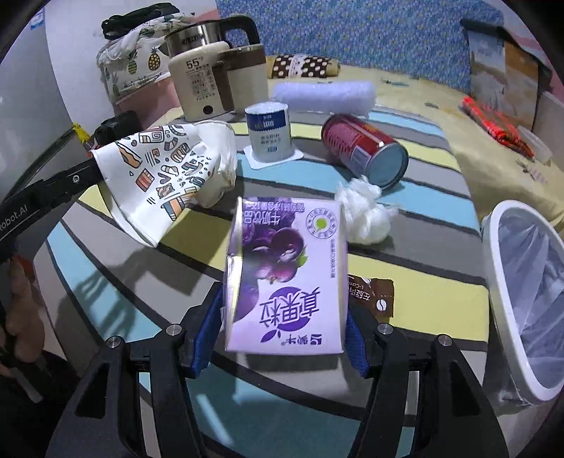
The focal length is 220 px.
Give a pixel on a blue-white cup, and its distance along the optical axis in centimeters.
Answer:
(270, 130), 20.8 centimeters

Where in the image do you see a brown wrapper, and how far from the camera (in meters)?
[374, 296], 0.112 meters

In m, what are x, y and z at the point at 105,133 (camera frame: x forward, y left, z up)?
(0.810, 0.919, 0.540)

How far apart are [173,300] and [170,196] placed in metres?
0.07

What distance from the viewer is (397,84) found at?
0.78 metres

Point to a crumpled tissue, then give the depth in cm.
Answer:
[367,211], 12.9 cm

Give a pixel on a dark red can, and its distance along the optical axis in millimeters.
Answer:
(363, 148), 159 millimeters

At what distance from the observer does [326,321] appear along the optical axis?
0.272 feet

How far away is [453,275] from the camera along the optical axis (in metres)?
0.12

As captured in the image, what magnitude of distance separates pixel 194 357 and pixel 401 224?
16.8 cm

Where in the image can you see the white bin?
(522,299)

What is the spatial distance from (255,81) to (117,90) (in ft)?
3.66

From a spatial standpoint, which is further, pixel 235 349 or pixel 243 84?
pixel 243 84

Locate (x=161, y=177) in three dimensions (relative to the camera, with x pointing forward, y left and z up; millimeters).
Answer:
(129, 77, 38)

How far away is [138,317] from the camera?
0.13 metres

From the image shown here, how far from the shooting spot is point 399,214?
162 millimetres

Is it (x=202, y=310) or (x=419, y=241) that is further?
(x=419, y=241)

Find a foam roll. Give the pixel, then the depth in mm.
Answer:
[323,95], 177 mm

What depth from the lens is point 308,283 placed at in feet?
0.29

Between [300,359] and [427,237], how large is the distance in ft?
0.43

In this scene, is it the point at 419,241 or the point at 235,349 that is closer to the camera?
the point at 235,349

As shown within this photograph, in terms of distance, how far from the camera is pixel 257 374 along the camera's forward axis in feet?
0.34

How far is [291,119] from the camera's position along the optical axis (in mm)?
314
